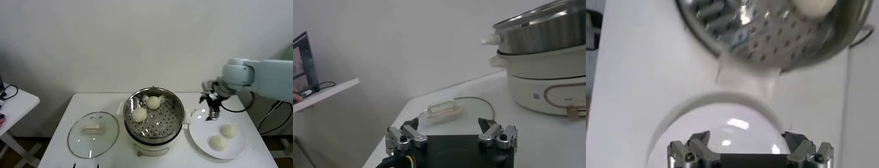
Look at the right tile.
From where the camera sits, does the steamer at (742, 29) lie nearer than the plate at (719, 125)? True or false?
true
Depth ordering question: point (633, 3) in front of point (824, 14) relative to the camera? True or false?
false
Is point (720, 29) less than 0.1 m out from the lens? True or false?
false
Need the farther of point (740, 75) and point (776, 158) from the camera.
point (740, 75)
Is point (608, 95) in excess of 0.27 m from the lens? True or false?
true
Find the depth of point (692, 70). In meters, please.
0.436 m
